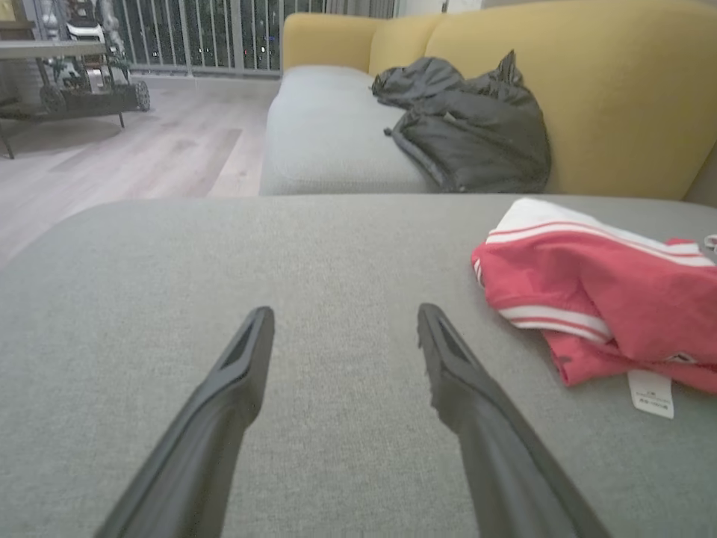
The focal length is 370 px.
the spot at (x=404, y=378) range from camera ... 0.241 m
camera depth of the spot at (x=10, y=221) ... 1.153 m
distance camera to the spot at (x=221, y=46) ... 3.563 m
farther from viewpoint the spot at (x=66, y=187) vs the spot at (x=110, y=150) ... the spot at (x=110, y=150)
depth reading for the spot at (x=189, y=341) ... 0.249 m
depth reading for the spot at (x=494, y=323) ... 0.287 m
